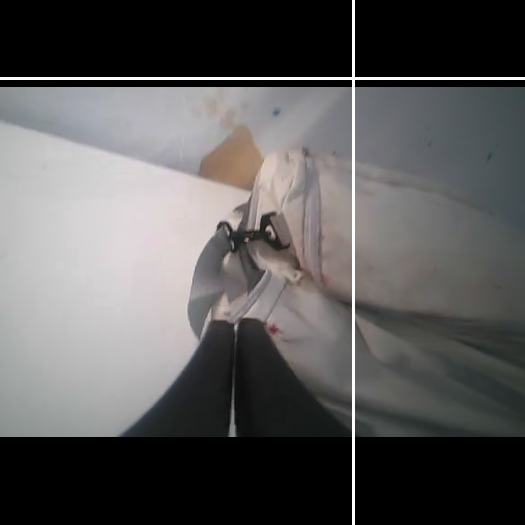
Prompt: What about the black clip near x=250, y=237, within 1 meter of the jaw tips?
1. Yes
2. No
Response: 1.

